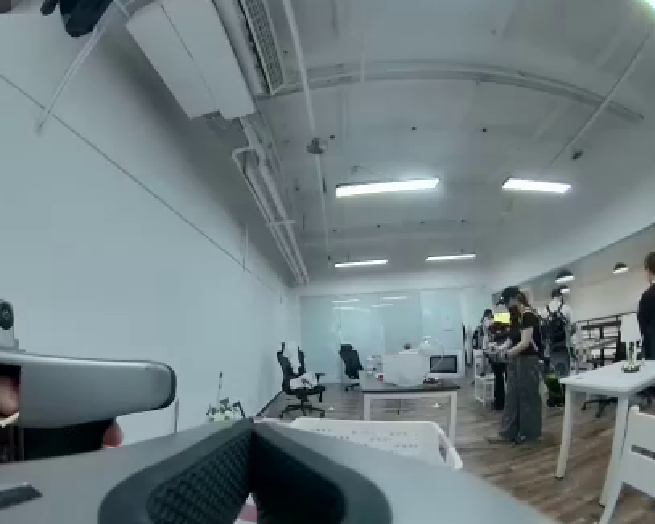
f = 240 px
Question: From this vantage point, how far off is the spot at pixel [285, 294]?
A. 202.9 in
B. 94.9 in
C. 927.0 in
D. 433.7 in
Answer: A

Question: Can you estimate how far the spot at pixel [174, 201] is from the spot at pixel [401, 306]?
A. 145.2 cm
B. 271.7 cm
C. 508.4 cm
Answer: C

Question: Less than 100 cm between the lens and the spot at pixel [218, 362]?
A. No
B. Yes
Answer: A

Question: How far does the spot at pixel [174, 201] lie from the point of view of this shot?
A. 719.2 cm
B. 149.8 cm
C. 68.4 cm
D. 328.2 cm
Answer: B

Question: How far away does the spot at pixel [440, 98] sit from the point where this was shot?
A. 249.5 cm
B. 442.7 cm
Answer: A

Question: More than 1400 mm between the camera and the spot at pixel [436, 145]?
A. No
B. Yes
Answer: B

